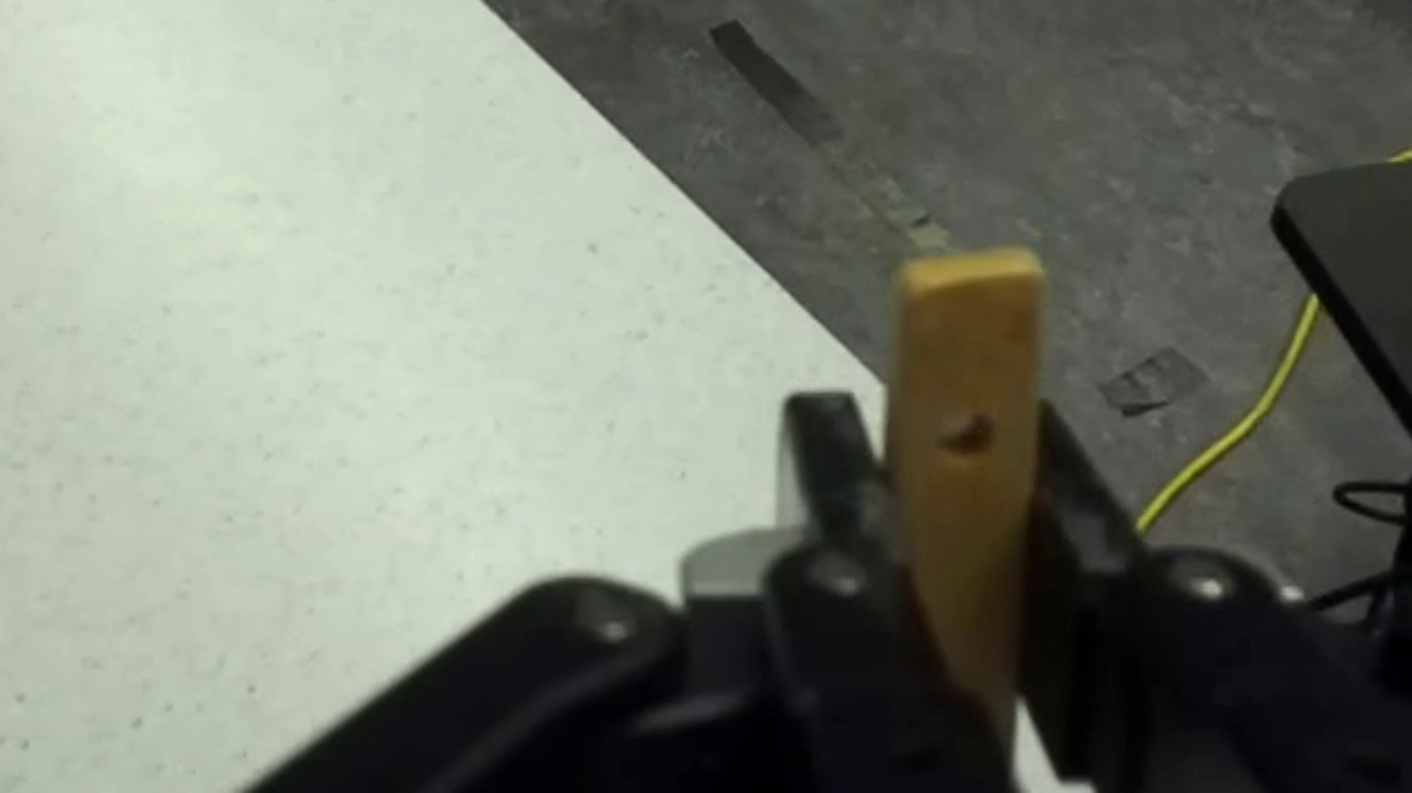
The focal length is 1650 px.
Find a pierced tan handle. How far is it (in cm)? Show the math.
Pixel: (967, 320)
Edge pixels: (898, 496), (1030, 500)
Size in pixels = √((1030 - 898)² + (500 - 496)²) = 132 px
True size ≈ 1.2 cm
Distance = focal length · true size / size in pixels = 1650 · 1.2 / 132 = 15.0 cm
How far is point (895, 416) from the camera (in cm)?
14.7
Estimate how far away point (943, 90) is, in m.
1.855
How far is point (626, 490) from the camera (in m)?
0.431
